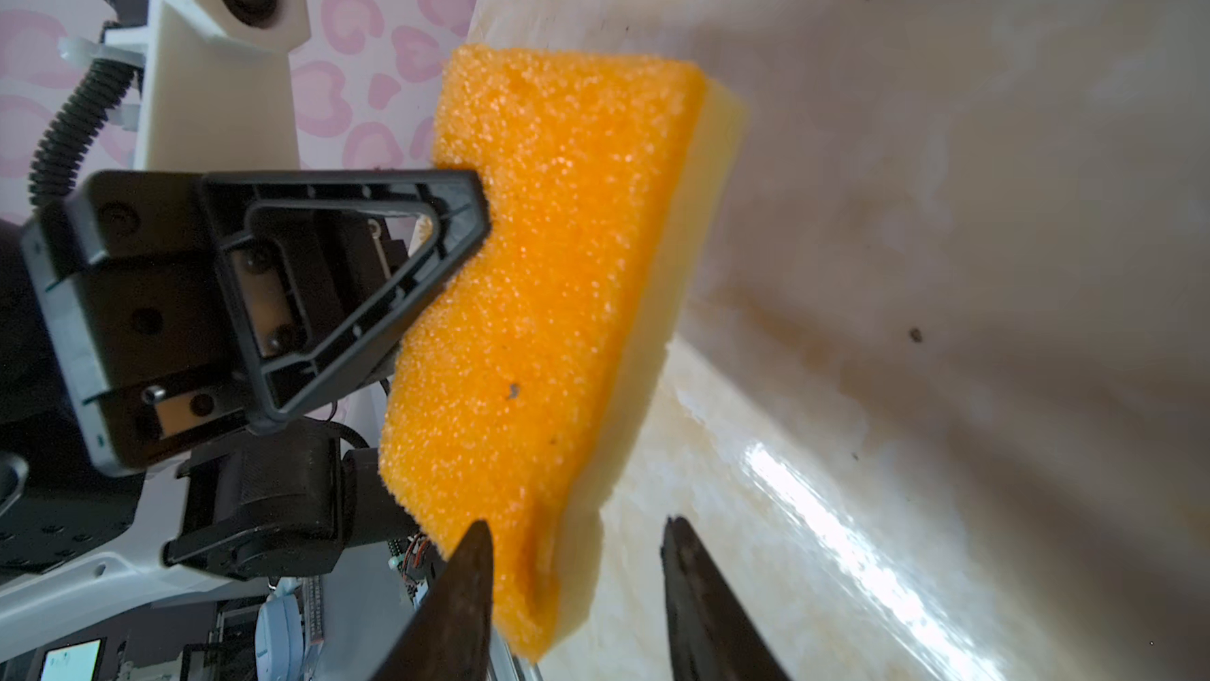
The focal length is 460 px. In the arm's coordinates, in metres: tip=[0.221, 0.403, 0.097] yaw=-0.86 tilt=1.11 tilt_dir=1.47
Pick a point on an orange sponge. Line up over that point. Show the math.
Orange sponge: pixel (599, 141)
Where the gripper would land: (797, 493)
Gap right in the picture ≈ 0.021 m (measured in the arm's xy plane; from this camera angle, the point appears left of the landing spot)
Gap up in the picture ≈ 0.074 m
Picture right, in the arm's axes = (cos(yaw), sin(yaw)) = (cos(-0.86), sin(-0.86)) = (0.652, -0.758)
Picture up, in the arm's axes = (-sin(yaw), cos(yaw)) = (0.758, 0.652)
Move = gap right × picture right + gap up × picture up = 0.021 × (0.652, -0.758) + 0.074 × (0.758, 0.652) = (0.070, 0.032) m
New position = tip + move = (0.221, 0.403) + (0.070, 0.032) = (0.291, 0.435) m
Distance to move = √(0.070² + 0.032²) = 0.077 m
Lined up to begin with (within 0.02 m)? 0.077 ≥ 0.02, so no
